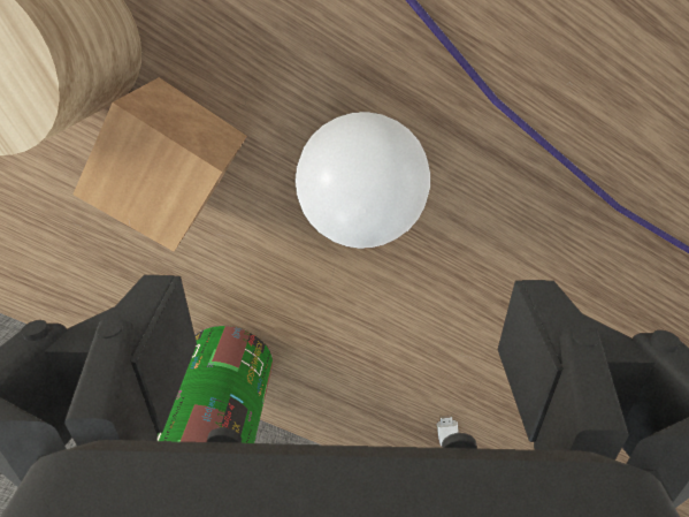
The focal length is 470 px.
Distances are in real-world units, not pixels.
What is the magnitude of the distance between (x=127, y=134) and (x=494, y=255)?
0.601 ft

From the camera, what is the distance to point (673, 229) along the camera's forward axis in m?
0.239

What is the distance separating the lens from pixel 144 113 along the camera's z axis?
0.179 m

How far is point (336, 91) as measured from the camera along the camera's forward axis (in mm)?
210

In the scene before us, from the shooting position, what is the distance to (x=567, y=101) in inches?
8.20

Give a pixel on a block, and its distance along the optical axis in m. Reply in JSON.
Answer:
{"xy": [158, 161], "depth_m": 0.182}

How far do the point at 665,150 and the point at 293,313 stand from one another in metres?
0.204

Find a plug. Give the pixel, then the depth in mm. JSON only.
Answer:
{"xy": [446, 427], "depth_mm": 316}

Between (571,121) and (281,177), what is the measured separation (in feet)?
0.447

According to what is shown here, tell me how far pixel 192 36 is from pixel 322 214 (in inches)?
3.82

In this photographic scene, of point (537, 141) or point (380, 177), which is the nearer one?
point (380, 177)

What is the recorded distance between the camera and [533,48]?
7.78 inches

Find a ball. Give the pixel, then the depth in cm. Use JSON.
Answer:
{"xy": [362, 180], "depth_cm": 17.3}

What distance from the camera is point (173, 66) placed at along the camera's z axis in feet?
0.678

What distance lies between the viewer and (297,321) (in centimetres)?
28.1

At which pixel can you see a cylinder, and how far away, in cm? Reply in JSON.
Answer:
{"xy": [45, 59], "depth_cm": 14.5}

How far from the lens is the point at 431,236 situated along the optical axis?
246mm

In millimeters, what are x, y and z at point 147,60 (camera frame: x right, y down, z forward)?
(-87, -87, 206)

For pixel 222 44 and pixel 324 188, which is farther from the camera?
pixel 222 44

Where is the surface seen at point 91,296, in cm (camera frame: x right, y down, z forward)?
(-15.0, 2.3, 27.7)
